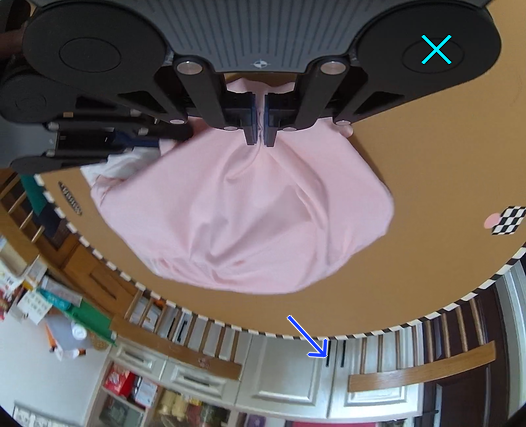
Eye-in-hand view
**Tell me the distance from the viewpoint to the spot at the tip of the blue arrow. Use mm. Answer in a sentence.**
Seen from the camera, the spot at the tip of the blue arrow lies at a depth of 881 mm.

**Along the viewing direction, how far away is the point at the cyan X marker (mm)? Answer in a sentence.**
Looking through the camera, the point at the cyan X marker is about 43 mm away.

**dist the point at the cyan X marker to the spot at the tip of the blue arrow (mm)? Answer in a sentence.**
The 3D distance between the point at the cyan X marker and the spot at the tip of the blue arrow comes to 1135 mm.

